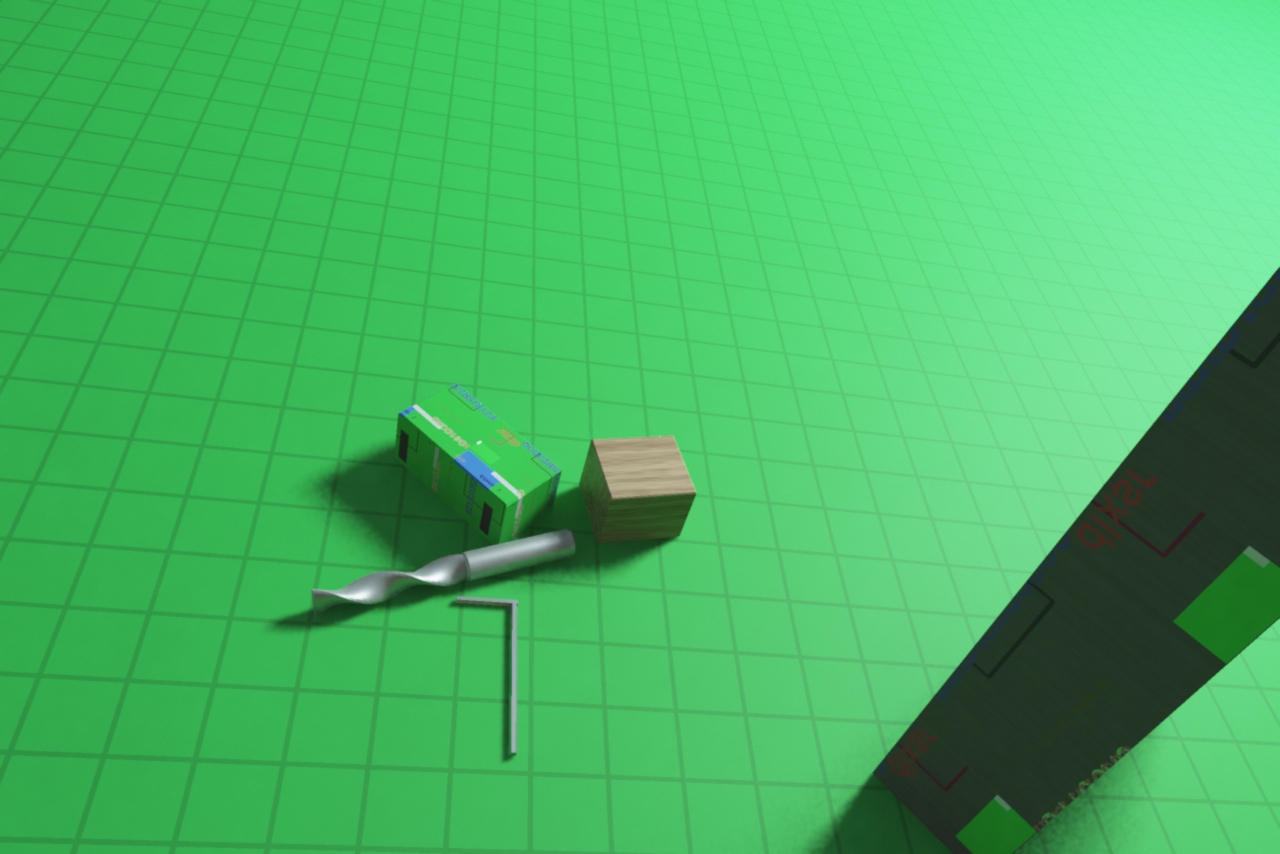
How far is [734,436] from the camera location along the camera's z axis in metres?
0.53

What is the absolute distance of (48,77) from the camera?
24.29 inches

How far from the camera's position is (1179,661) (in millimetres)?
294

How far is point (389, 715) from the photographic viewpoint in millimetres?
381

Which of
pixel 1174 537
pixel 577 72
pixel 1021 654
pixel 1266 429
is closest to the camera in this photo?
pixel 1266 429

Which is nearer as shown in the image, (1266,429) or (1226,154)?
(1266,429)

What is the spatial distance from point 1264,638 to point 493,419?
394 millimetres

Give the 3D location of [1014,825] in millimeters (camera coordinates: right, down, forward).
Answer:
(132, 140, 363)

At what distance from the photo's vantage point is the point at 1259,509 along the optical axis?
262 millimetres

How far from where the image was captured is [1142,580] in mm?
293

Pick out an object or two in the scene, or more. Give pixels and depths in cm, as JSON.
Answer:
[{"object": "hex key", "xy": [513, 659], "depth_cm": 40.6}, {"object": "block", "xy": [636, 488], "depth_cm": 44.6}]

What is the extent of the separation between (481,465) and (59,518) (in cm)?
16.6

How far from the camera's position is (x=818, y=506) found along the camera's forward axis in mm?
508

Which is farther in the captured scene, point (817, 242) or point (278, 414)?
point (817, 242)

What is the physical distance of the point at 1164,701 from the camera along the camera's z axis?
30.2 centimetres

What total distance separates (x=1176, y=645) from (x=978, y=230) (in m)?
0.50

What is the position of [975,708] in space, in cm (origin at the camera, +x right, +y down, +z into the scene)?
(11.6, 9.7, 35.6)

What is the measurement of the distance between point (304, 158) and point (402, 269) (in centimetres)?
11.5
